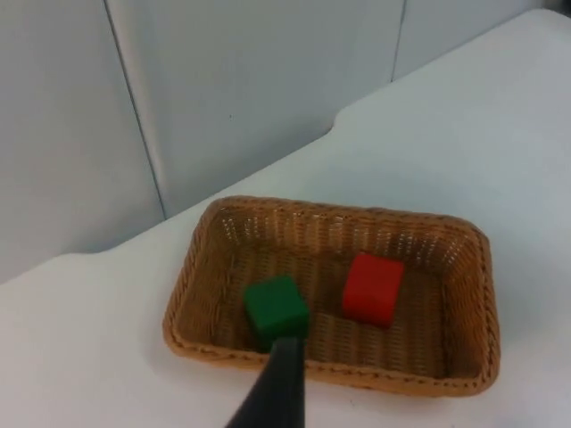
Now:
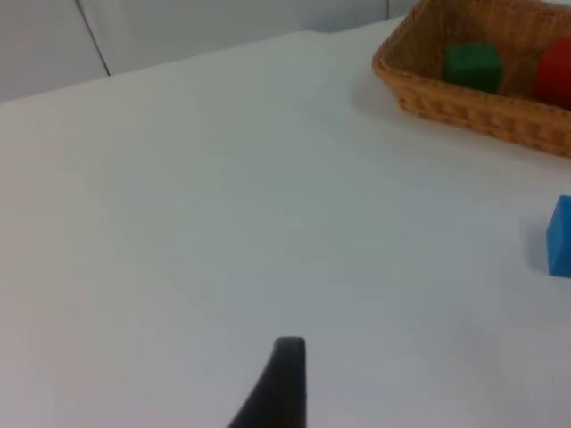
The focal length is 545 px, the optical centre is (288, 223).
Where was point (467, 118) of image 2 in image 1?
hidden
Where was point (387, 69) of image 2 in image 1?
[185, 346]
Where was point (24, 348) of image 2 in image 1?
out of view
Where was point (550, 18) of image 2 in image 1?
[339, 221]
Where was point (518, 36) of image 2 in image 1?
[311, 239]
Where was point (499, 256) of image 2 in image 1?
out of view
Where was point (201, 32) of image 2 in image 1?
out of view
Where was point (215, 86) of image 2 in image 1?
out of view
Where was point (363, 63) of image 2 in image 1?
[150, 294]
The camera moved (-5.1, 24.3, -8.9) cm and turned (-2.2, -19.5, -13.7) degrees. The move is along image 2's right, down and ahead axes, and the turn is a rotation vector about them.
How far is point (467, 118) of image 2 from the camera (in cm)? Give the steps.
In image 1: hidden, so can't triangulate
Depth by eye ~ 57.4 cm
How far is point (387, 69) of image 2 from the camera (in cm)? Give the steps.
In image 1: (185, 346)
Lens distortion: small
With the camera's turn undone = (185, 346) rotated by (2.2, 19.5, 13.7) degrees = (347, 317)
Shift in y = 317 - 69 = 248 px
Pixels from centre = 317 - 223 = 94 px
Depth = (focal length * move down - pixels from centre * move ahead) / shift = (545 * 24.3 - 94 * (-8.9)) / 248 = (13243.5 - (-836.6)) / 248 = 14080.1 / 248 = 56.8 cm
